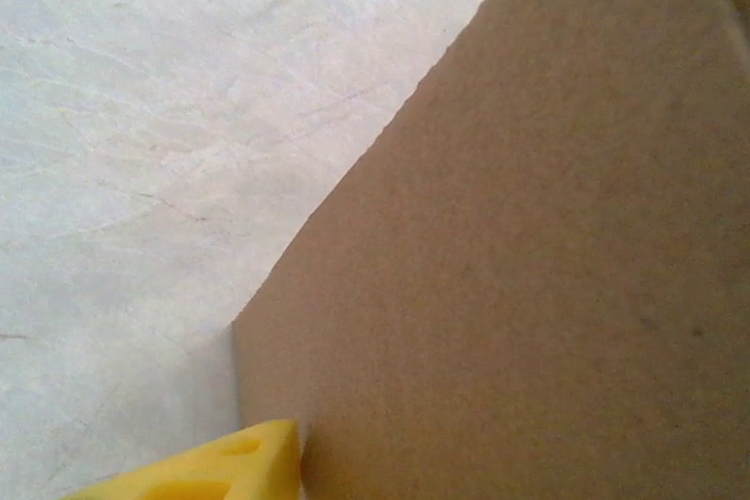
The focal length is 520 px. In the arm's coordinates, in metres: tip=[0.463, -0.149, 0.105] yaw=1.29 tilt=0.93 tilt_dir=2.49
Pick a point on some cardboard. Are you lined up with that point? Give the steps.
Cardboard: at (534, 329)
Going straight down, the gripper lands at: (385, 448)
Offset right in the picture ~ -0.006 m, ignoring height (the point only appears right of the landing spot because of the viewpoint)
Offset up in the picture ~ 0.010 m
Picture right, in the arm's axes = (cos(yaw), sin(yaw)) = (cos(1.29), sin(1.29)) = (0.277, 0.961)
Picture up, in the arm's axes = (-sin(yaw), cos(yaw)) = (-0.961, 0.277)
Move = offset right * picture right + offset up * picture up = -0.006 * (0.277, 0.961) + 0.010 * (-0.961, 0.277) = (-0.011, -0.003) m
Goal = tip + move = (0.463, -0.149) + (-0.011, -0.003) = (0.452, -0.152) m
Distance to move = sqrt((-0.011)**2 + (-0.003)**2) = 0.011 m
Lined up (within 0.02 m)? 0.011 < 0.02, so yes
